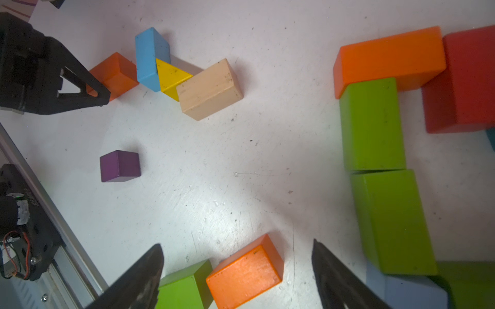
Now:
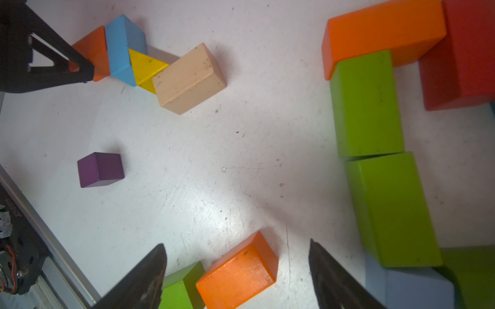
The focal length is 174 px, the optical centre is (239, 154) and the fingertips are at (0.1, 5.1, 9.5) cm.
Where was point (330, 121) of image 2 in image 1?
[338, 136]
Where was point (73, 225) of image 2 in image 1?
[88, 217]
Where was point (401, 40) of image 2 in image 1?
[406, 70]
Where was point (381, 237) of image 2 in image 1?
[382, 245]
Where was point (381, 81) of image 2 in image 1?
[386, 105]
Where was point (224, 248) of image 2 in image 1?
[233, 248]
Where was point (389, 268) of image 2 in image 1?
[389, 275]
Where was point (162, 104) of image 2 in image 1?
[184, 111]
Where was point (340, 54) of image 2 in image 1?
[350, 78]
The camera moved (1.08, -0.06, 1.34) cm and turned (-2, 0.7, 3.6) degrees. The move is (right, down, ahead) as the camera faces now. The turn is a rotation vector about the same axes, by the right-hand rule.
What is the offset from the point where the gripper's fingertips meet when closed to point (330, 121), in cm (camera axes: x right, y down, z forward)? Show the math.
Same point in image 1: (338, 136)
Lens distortion: small
With the camera's turn undone = (338, 136) rotated by (2, -0.7, -3.6) degrees = (334, 124)
Disparity in x = 334 - 330 = 4 px, too small to triangulate
Depth by eye: about 14.6 cm
Right of the camera: about 7.7 cm
Down from the camera: about -2.6 cm
From the fingertips = (right, down, depth) - fingertips = (7.7, -2.6, 14.6) - (0.1, 5.1, 9.5) = (7.6, -7.7, 5.1) cm
Between the fingers? no
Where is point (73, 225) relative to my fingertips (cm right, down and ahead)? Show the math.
Same point in image 1: (88, 217)
Lens distortion: small
With the camera's turn undone = (88, 217) rotated by (2, -0.7, -3.6) degrees = (90, 220)
Disparity in x = 90 - 73 = 17 px
Pixels from centre = 90 - 239 = -149 px
Depth = (focal length * move right - pixels from centre * move ahead) / disparity = (174 * 1.08 - (-149) * 1.34) / 17 = (187.92 - (-199.66)) / 17 = 387.58 / 17 = 22.8 cm
Right of the camera: about -21.8 cm
Down from the camera: about 8.8 cm
From the fingertips = (right, down, depth) - fingertips = (-21.8, 8.8, 22.8) - (0.1, 5.1, 9.5) = (-21.9, 3.7, 13.3) cm
Between the fingers? no
